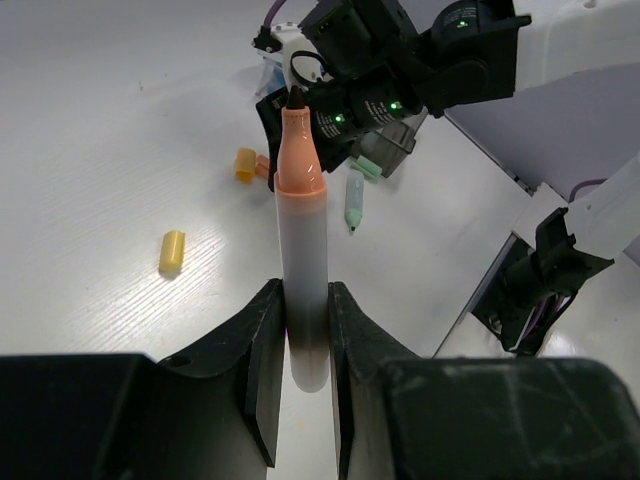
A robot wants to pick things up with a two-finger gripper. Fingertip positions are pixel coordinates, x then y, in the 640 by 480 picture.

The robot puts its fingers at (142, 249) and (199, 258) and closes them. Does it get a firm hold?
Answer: Yes

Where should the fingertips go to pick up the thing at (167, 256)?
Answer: [[148, 250], [193, 256]]

